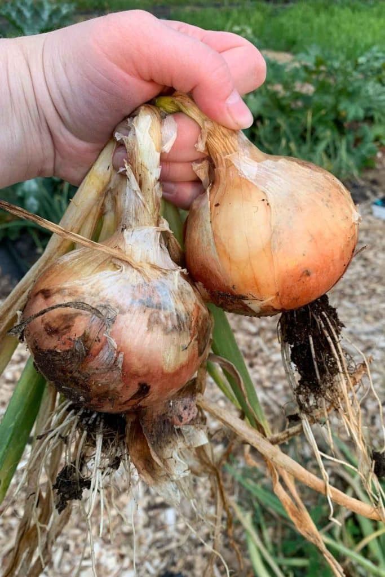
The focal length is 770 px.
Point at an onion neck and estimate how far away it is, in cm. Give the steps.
Location: (141, 173)
Edges: (135, 227), (147, 105)
Span in the image = √((147 - 135)² + (227 - 105)²) = 123 px
Actual span ≈ 6.7 cm
Depth = focal length × actual span / span in the image = 770 × 6.7 / 123 = 41.9 cm
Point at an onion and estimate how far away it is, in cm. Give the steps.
Location: (122, 299)
Edges: (103, 410), (151, 108)
Span in the image = √((151 - 103)² + (410 - 108)²) = 306 px
Actual span ≈ 14.9 cm
Depth = focal length × actual span / span in the image = 770 × 14.9 / 306 = 37.5 cm
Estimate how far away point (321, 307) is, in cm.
44.0
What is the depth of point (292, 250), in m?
0.39
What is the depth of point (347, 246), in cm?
40.3
